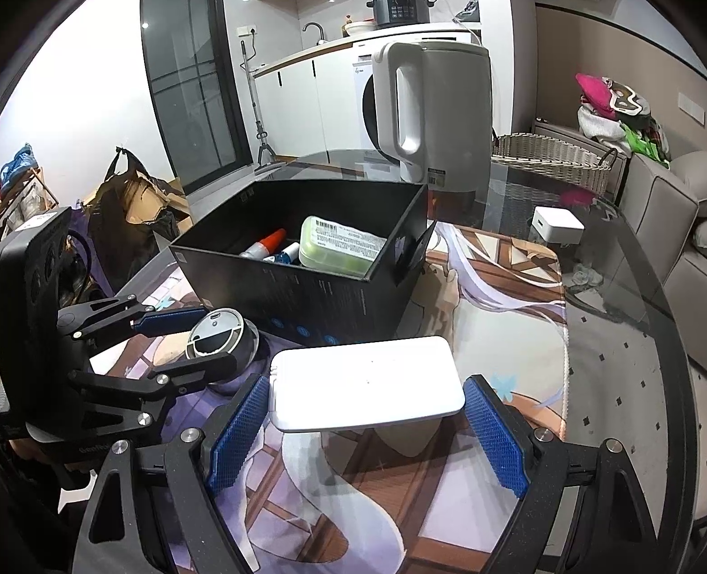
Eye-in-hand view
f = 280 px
- What's the distance from my viewpoint to the orange-capped tube (centimeters)?
- about 27.0cm
- What is the true 3D distance from the flat white box at 365,382 to pixel 192,126 (centimeters)?
- about 232.0cm
- Please tell me the depth of pixel 538,288 as seen from the camera. (in centimeters)
- about 20.0cm
- Locate a printed mat and estimate the distance from the camera (centimeters).
- 489,310, 19.1cm
- Is pixel 141,196 set back farther from the camera than pixel 413,205?
- yes
- Locate a black box with one point.
- 309,301
